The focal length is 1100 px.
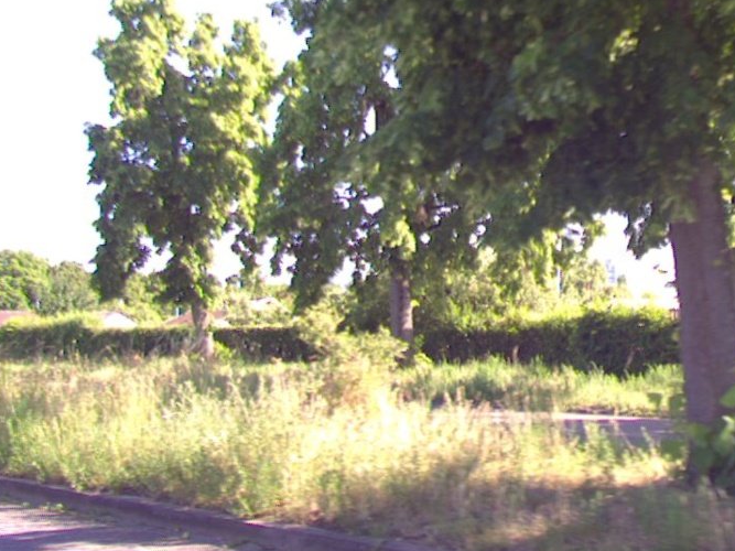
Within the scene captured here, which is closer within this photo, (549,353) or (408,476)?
(408,476)

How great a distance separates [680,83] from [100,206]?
37.5 m

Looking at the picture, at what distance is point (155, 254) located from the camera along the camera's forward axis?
4517 cm

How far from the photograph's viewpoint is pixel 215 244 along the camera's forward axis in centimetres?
3955

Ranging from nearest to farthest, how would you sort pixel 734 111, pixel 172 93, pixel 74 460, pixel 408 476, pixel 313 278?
pixel 734 111 → pixel 408 476 → pixel 74 460 → pixel 313 278 → pixel 172 93

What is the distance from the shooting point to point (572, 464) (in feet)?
31.2

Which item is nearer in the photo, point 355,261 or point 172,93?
point 355,261

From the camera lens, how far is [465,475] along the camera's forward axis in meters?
8.29

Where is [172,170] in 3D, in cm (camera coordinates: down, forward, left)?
(-356, 4024, 661)

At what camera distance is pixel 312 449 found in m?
9.84

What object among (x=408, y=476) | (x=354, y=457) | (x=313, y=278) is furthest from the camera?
(x=313, y=278)

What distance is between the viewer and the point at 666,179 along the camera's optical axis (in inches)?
278

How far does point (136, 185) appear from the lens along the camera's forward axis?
130 feet

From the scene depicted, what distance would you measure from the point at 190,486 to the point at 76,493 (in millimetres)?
1564

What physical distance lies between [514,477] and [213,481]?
2.56 metres

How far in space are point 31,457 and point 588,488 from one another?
609cm

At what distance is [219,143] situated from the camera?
4464 cm

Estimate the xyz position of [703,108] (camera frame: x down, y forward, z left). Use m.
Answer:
(-0.97, 6.38, -2.01)

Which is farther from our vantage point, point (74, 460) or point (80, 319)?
point (80, 319)

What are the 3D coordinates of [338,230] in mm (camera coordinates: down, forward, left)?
(-1257, 33091, 746)

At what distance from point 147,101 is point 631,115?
128 feet

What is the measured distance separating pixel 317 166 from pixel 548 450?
24953 millimetres

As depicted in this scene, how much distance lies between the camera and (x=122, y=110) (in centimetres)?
4106
